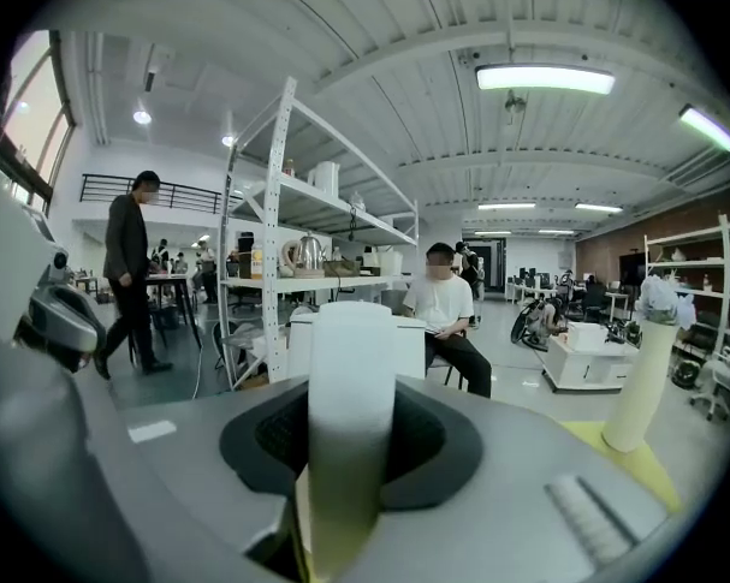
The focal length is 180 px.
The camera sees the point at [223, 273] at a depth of 0.894 metres.
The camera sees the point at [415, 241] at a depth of 2.187 metres.
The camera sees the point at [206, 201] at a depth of 4.340 metres.
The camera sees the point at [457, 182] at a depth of 3.096 metres.
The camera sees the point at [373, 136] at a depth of 1.970 metres.
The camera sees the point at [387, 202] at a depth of 1.938 metres.
